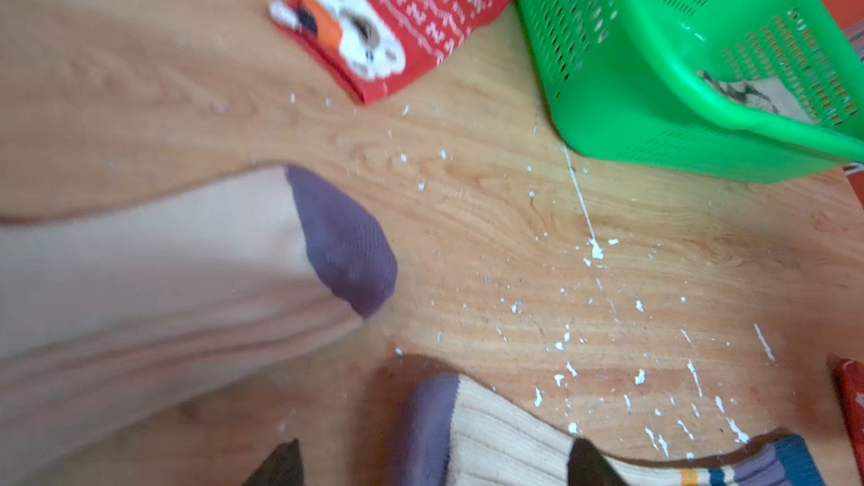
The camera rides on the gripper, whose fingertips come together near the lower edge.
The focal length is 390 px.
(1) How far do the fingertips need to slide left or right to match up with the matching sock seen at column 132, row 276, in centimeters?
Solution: 10.6 cm left
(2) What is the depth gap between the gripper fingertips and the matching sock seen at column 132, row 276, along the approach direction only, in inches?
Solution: about 2.3 in
